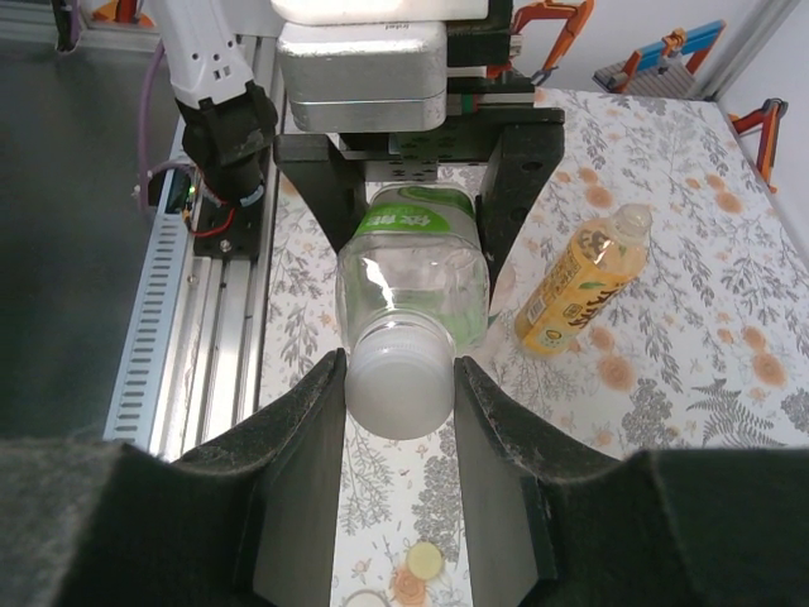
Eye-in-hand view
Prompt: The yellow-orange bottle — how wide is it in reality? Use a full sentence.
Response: The width across the yellow-orange bottle works out to 0.055 metres.

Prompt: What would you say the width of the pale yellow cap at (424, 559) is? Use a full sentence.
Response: The pale yellow cap at (424, 559) has a width of 0.031 metres.

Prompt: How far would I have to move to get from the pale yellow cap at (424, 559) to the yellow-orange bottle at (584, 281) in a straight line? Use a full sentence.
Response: The actual distance between the pale yellow cap at (424, 559) and the yellow-orange bottle is close to 0.275 metres.

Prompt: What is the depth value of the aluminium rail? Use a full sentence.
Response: From the lens, the aluminium rail is about 0.506 metres away.

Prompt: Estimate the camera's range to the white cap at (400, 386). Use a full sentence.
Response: The distance between the camera and the white cap at (400, 386) comes out to 0.139 metres.

